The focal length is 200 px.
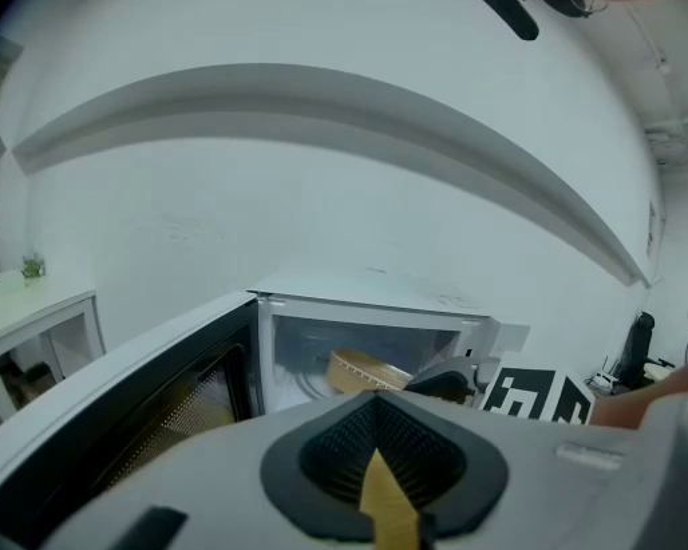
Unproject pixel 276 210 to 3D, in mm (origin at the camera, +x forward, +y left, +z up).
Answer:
(589, 202, 192)

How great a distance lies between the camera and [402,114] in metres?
0.520

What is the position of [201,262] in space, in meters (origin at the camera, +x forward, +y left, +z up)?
(0.594, 0.458, 0.046)

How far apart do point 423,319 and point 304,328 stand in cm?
35.8

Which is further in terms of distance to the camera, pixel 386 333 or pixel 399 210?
pixel 399 210

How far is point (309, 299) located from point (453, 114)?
2.042ft

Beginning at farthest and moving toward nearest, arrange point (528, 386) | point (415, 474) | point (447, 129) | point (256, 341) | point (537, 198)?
point (537, 198), point (447, 129), point (256, 341), point (528, 386), point (415, 474)

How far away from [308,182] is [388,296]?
45.0 cm

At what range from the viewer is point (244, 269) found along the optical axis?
1.992ft

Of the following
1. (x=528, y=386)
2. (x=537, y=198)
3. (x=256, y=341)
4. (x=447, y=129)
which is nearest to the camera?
(x=528, y=386)

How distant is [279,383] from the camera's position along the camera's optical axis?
0.344m

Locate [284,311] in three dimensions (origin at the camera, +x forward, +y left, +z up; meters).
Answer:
(0.252, 0.076, -0.045)

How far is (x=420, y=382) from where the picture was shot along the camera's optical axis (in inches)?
8.75

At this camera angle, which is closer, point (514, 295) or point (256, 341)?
point (256, 341)

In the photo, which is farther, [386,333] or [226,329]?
[386,333]

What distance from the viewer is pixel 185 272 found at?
59.4cm

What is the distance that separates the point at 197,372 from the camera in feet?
0.450

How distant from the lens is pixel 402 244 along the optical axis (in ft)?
2.062

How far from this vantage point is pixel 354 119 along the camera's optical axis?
21.91 inches

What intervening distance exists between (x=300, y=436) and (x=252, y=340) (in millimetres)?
192

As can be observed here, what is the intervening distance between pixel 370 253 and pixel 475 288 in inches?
17.11

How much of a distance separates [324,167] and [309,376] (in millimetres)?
562

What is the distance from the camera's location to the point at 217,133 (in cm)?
53.6
